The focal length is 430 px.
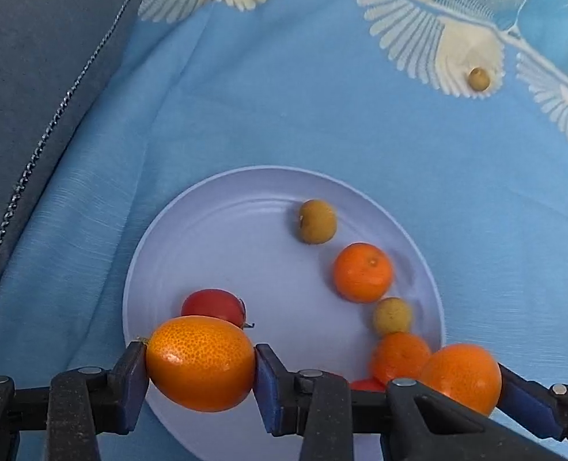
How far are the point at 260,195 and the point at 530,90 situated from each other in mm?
434

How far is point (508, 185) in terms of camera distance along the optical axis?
0.377 meters

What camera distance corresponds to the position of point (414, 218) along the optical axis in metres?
0.323

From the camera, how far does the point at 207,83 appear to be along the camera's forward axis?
321 mm

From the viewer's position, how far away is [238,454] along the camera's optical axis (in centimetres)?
19.6

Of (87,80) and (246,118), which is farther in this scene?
(246,118)

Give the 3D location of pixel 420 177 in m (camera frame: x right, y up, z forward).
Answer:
(0.115, 0.044, 0.345)

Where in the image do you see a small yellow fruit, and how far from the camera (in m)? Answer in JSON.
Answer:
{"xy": [392, 315], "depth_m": 0.250}

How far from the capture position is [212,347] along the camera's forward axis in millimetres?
121

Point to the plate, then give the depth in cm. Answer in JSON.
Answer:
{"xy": [215, 233], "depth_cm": 25.4}

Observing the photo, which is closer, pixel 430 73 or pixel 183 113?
pixel 183 113

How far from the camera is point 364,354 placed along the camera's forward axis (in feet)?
0.817

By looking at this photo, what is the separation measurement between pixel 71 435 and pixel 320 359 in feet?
0.626

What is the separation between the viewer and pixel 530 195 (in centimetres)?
38.2

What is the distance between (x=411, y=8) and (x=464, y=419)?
47.4cm

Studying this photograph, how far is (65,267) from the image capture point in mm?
218

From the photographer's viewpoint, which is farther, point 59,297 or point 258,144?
point 258,144

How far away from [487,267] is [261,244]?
7.56 inches

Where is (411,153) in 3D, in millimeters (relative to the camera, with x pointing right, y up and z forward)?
(111, 66, 355)
